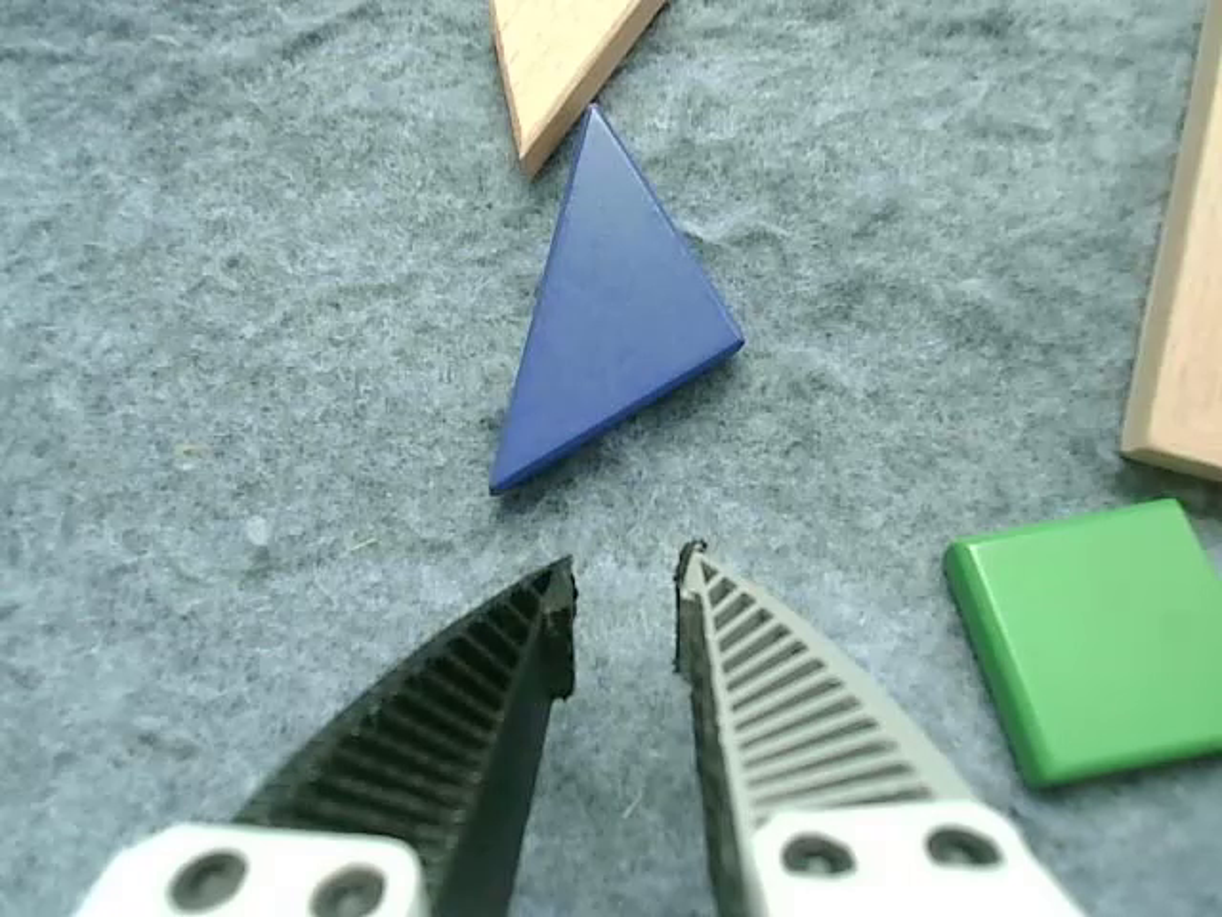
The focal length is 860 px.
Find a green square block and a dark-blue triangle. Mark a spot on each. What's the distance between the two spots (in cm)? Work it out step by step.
Green square block: at (1098, 631), depth ≈ 12.4 cm
Dark-blue triangle: at (611, 304), depth ≈ 13.8 cm
Offset in the image plane ≈ 8.5 cm
Depth offset = 13.8 - 12.4 = 1.4 cm
Straight-line distance = √(offset in the image plane² + depth offset²) = √(8.5² + 1.4²) = 8.6 cm
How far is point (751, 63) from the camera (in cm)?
15.1
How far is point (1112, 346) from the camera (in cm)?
14.0
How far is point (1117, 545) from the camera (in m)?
0.126
